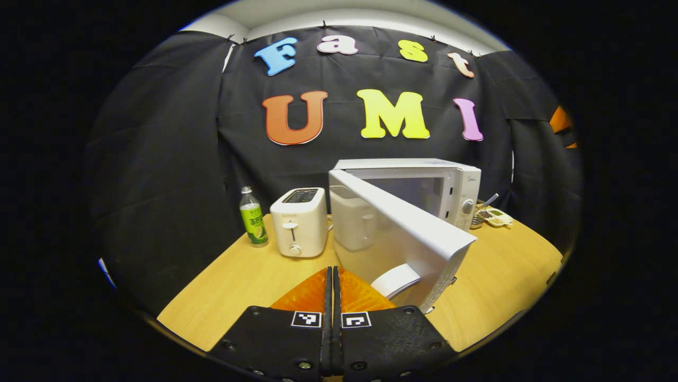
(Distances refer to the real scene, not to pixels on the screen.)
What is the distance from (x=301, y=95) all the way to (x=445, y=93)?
755mm

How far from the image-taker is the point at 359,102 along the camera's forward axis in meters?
0.672

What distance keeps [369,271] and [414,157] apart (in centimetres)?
70.2

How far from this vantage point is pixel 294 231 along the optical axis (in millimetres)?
385

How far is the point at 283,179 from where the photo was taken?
0.730 meters

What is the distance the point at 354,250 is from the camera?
0.255 m

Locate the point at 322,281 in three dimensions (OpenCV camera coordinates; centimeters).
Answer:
(-1.1, 7.6, 11.4)

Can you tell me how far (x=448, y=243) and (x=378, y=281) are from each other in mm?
63

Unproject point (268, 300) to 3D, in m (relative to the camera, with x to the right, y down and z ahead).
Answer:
(-0.137, 0.239, 0.254)

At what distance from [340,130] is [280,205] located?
490 millimetres

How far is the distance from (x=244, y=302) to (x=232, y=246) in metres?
0.259

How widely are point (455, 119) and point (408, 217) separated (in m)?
0.890

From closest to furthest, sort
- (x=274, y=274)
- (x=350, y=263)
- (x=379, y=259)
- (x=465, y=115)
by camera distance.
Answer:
(x=379, y=259)
(x=350, y=263)
(x=274, y=274)
(x=465, y=115)

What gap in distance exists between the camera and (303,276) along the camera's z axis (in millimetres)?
337

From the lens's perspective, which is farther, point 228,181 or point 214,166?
point 228,181

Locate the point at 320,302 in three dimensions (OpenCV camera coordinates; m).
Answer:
(-0.011, 0.076, 0.086)

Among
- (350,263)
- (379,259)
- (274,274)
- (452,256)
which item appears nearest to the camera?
(452,256)

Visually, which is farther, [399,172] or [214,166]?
[214,166]

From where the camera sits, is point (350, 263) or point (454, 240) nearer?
point (454, 240)

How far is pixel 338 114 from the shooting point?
2.251 ft

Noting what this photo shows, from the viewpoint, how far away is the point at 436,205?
0.428m

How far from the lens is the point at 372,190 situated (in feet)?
0.712

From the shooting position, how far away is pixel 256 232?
0.437 m
